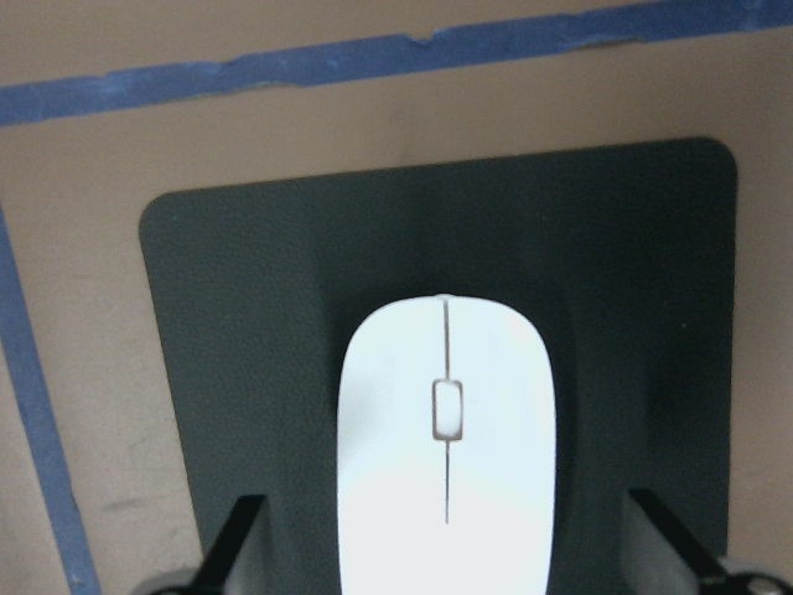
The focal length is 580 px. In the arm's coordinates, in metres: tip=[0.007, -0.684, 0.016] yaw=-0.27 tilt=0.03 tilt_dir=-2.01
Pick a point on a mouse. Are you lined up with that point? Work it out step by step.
Mouse: at (447, 427)
Spot straight below the gripper: (441, 505)
Offset right in the image ~ 0.002 m
Offset up in the image ~ 0.026 m
Image right, in the arm's axes = (cos(yaw), sin(yaw)) = (cos(-0.27), sin(-0.27)) = (0.964, -0.267)
Image up, in the arm's axes = (-sin(yaw), cos(yaw)) = (0.267, 0.964)
Move = offset right * image right + offset up * image up = 0.002 * (0.964, -0.267) + 0.026 * (0.267, 0.964) = (0.009, 0.025) m
Target = tip + move = (0.007, -0.684) + (0.009, 0.025) = (0.016, -0.659) m
Distance to move = sqrt(0.009**2 + 0.025**2) = 0.027 m
Lined up (within 0.02 m)? 0.027 >= 0.02, so no
